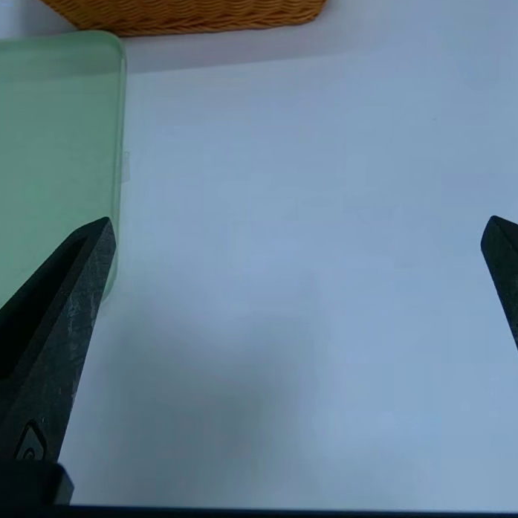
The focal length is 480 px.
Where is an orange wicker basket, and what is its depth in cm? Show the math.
Pixel: (130, 10)
Edge pixels: (53, 9), (320, 9)
Size in the image = 320 - 53 = 267 px
Real size ≈ 22.4 cm
Depth = focal length × real size / size in the image = 480 × 22.4 / 267 = 40.3 cm
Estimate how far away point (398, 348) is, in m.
0.304
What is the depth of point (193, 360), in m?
0.307
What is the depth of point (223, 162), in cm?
36.9
